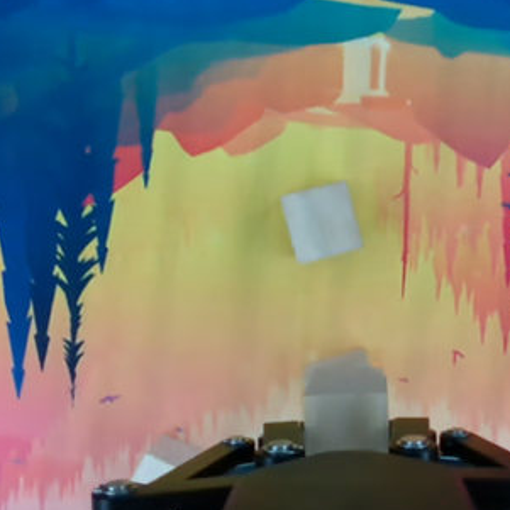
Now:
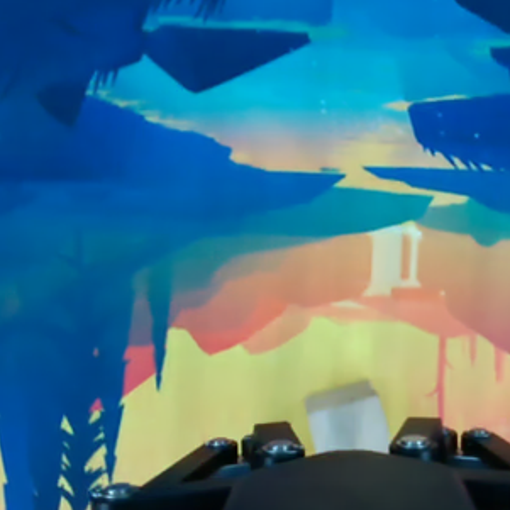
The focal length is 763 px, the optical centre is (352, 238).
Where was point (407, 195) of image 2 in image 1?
[377, 8]
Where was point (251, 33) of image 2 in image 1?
out of view
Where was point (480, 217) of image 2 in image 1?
[444, 30]
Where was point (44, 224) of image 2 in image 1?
[38, 28]
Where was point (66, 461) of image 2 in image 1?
[61, 251]
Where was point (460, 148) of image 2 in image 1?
out of view
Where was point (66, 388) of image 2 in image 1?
[60, 184]
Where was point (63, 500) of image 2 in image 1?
[58, 288]
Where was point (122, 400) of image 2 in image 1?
[113, 196]
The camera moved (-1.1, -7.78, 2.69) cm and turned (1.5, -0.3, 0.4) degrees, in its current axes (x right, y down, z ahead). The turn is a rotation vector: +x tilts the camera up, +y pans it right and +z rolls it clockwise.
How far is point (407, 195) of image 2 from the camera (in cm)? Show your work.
Match in image 1: (377, 8)
Lens distortion: small
Corrected for the turn = (377, 8) rotated by (-1.5, 0.3, -0.4) degrees = (379, 29)
Parallax in y = 29 - 195 = -166 px
Pixels from centre = 29 - 238 = -209 px
Depth = (focal length × move down - pixels from centre × move ahead) / parallax = (763 × (-7.78) - (-209) × 2.69) / (-166) = (-5936.14 - (-562.21)) / (-166) = -5373.93 / (-166) = 32.4 cm
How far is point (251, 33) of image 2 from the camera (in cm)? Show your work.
Match in image 1: out of view, so can't triangulate
Depth ≈ 31.9 cm
